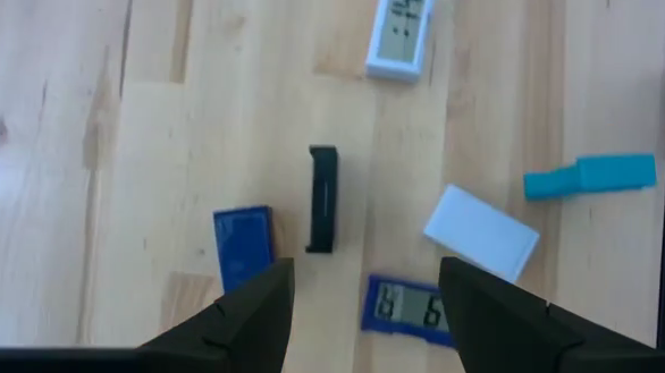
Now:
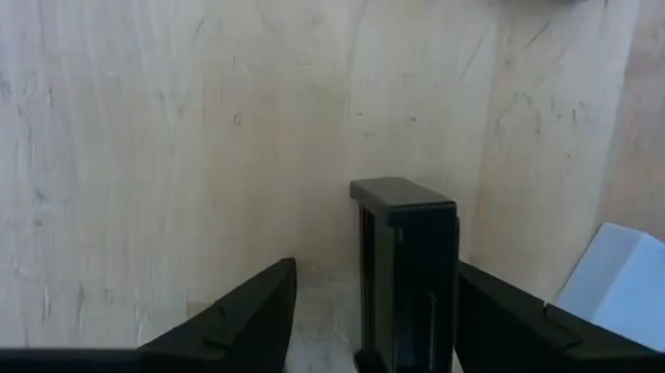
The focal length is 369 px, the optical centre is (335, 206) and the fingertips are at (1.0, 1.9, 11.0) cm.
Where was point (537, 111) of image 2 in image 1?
[400, 130]
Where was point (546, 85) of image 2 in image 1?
[403, 118]
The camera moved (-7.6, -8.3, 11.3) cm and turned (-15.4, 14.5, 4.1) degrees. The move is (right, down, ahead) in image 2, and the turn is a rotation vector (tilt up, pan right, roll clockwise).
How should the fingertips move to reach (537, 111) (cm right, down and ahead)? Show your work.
Same point in image 1: (400, 130)
Lens distortion: small
With the camera's turn undone = (400, 130) rotated by (15.4, -14.5, -4.1) degrees = (297, 17)
Disparity in x = 297 - 537 = -240 px
Pixels from centre = 297 - 335 = -38 px
Depth = (focal length · move right - pixels from centre · move ahead) / disparity = (369 · (-7.6) - (-38) · 11.3) / (-240) = (-2804.4 - (-429.4)) / (-240) = -2375 / (-240) = 9.9 cm
Right of the camera = (x - centre x) · depth / focal length = (537 - 335) · 9.9 / 369 = 5.4 cm
Down from the camera = (y - centre y) · depth / focal length = (111 - 206) · 9.9 / 369 = -2.5 cm
From the fingertips = (right, down, depth) - fingertips = (5.4, -2.5, 9.9) - (1.0, 1.9, 11.0) = (4.4, -4.4, -1.1) cm
If I closed now, would that point be between the fingertips? no
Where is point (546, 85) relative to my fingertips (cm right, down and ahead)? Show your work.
Same point in image 1: (403, 118)
Lens distortion: small
With the camera's turn undone = (403, 118) rotated by (15.4, -14.5, -4.1) degrees = (300, 3)
Disparity in x = 300 - 546 = -246 px
Pixels from centre = 300 - 335 = -35 px
Depth = (focal length · move right - pixels from centre · move ahead) / disparity = (369 · (-7.6) - (-35) · 11.3) / (-246) = (-2804.4 - (-395.5)) / (-246) = -2408.9 / (-246) = 9.8 cm
Right of the camera = (x - centre x) · depth / focal length = (546 - 335) · 9.8 / 369 = 5.6 cm
Down from the camera = (y - centre y) · depth / focal length = (85 - 206) · 9.8 / 369 = -3.2 cm
From the fingertips = (right, down, depth) - fingertips = (5.6, -3.2, 9.8) - (1.0, 1.9, 11.0) = (4.6, -5.1, -1.2) cm
If I closed now, would that point be between the fingertips? no
